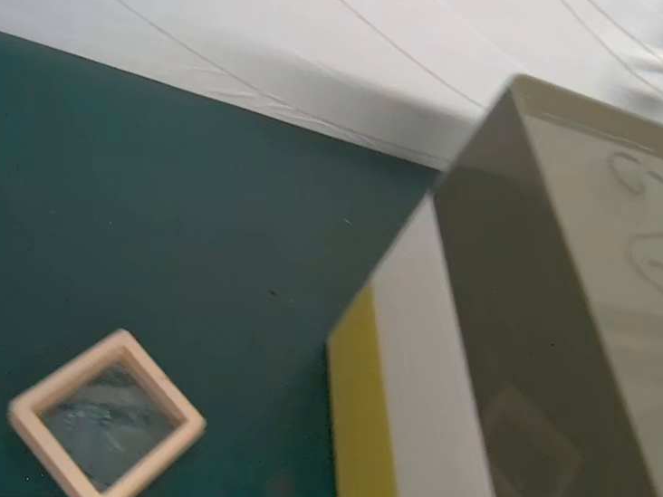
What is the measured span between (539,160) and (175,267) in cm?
25.0

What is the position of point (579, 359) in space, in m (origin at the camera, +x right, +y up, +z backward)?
(0.080, -0.034, -0.193)

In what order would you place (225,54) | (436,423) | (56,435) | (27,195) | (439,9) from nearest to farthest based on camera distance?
(436,423), (56,435), (27,195), (439,9), (225,54)

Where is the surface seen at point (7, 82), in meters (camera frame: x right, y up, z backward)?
(-0.229, 0.109, -0.440)

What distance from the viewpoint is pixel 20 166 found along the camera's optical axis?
15.82 inches

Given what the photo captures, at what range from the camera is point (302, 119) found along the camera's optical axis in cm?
54.1

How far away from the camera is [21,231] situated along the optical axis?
37.4 cm

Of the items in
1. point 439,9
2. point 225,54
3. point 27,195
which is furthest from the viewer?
point 225,54

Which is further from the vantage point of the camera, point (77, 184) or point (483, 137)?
point (77, 184)

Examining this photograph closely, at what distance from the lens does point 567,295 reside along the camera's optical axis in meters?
0.204

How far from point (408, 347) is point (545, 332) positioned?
0.337ft

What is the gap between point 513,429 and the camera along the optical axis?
218 millimetres

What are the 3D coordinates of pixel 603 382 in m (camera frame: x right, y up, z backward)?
(0.083, -0.038, -0.182)

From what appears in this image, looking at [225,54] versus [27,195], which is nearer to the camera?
[27,195]

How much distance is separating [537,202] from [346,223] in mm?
264

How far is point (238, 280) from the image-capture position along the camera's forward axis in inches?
16.21

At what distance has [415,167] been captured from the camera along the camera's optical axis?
56.0cm

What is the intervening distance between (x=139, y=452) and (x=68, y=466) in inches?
1.42

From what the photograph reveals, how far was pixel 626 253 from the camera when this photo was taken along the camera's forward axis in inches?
8.89

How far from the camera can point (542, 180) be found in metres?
0.229

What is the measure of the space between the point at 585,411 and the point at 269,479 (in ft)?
0.667

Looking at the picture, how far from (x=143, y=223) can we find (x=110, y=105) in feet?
0.352
